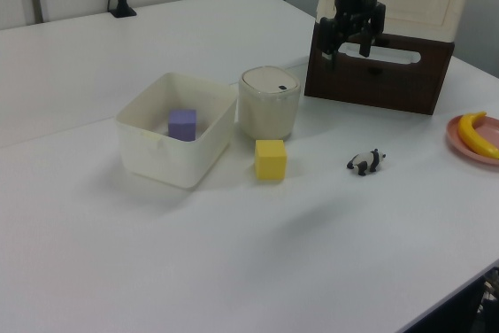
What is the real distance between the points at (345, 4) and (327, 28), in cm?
5.0
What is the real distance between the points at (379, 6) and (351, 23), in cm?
7.8
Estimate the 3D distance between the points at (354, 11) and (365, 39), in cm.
11.3
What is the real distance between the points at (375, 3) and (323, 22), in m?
0.10
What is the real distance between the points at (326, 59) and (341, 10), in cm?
9.7
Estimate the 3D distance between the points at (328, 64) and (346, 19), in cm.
8.9
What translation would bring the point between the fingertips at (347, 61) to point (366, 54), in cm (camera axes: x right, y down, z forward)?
3.9, -1.5, 1.4
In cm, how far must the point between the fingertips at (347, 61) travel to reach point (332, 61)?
5.4
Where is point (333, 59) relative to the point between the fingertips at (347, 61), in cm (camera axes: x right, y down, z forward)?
-3.2, 0.2, -4.5
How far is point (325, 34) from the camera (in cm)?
93.8
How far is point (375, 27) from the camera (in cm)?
102.2
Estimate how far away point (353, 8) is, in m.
0.92
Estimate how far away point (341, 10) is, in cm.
93.4
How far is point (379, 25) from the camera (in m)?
1.01
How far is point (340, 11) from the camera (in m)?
0.94
